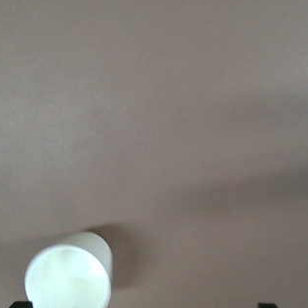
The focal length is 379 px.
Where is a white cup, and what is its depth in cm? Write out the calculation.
Location: (69, 285)
Opposite edges: (24, 280), (110, 280)
Apparent size = 110 − 24 = 86 px
Real size ≈ 7.7 cm
Distance from the camera = focal length × real size ÷ apparent size = 379 × 7.7 ÷ 86 = 33.9 cm
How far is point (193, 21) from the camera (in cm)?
38.7
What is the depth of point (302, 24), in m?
0.388
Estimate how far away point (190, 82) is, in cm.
39.6
